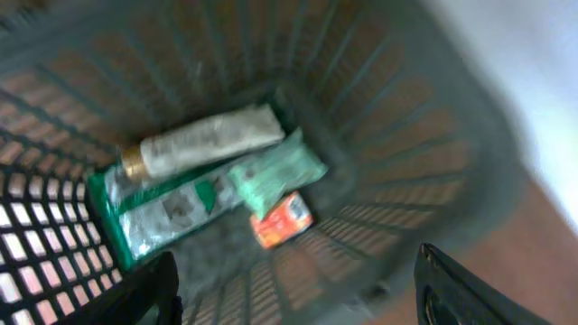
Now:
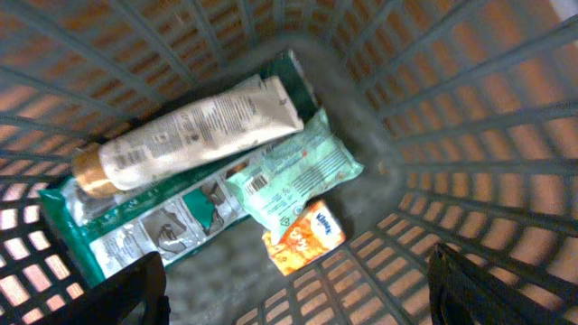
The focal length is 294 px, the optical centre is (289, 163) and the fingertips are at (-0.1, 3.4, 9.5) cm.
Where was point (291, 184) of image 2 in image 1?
[273, 176]
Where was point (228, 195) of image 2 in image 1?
[227, 185]
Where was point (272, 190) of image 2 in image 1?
[259, 179]
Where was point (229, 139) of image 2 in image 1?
[232, 142]
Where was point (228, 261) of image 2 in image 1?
[223, 239]
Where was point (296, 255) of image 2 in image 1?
[275, 231]
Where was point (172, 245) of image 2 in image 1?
[182, 220]
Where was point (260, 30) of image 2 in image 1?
[256, 75]
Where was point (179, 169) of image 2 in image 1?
[193, 161]
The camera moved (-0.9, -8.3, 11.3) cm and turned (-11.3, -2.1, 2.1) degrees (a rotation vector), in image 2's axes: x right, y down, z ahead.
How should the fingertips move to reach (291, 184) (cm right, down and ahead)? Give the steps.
In image 1: (273, 176)
Lens distortion: small
Without the rotation = (273, 176) rotated by (11.3, 2.1, -2.1) degrees = (283, 118)
Parallax in y = 118 - 184 = -66 px
Pixels from centre = 118 - 163 = -45 px
Depth = (focal length * move down - pixels from centre * move ahead) / parallax = (294 * (-8.3) - (-45) * 11.3) / (-66) = (-2440.2 - (-508.5)) / (-66) = -1931.7 / (-66) = 29.3 cm
Right of the camera = (x - centre x) * depth / focal length = (291 - 289) * 29.3 / 294 = 0.2 cm
Down from the camera = (y - centre y) * depth / focal length = (184 - 163) * 29.3 / 294 = 2.1 cm
From the fingertips = (right, down, depth) - fingertips = (0.2, 2.1, 29.3) - (-0.1, 3.4, 9.5) = (0.3, -1.3, 19.8) cm
Would closing now pinch that exact spot? no
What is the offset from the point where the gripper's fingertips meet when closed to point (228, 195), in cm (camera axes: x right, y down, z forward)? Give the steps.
In image 1: (227, 185)
Lens distortion: small
Without the rotation = (227, 185) rotated by (11.3, 2.1, -2.1) degrees = (238, 129)
Parallax in y = 129 - 195 = -66 px
Pixels from centre = 129 - 163 = -34 px
Depth = (focal length * move down - pixels from centre * move ahead) / parallax = (294 * (-8.3) - (-34) * 11.3) / (-66) = (-2440.2 - (-384.2)) / (-66) = -2056 / (-66) = 31.2 cm
Right of the camera = (x - centre x) * depth / focal length = (228 - 289) * 31.2 / 294 = -6.5 cm
Down from the camera = (y - centre y) * depth / focal length = (195 - 163) * 31.2 / 294 = 3.4 cm
From the fingertips = (right, down, depth) - fingertips = (-6.5, 3.4, 31.2) - (-0.1, 3.4, 9.5) = (-6.4, 0.0, 21.7) cm
Would closing now pinch that exact spot? no
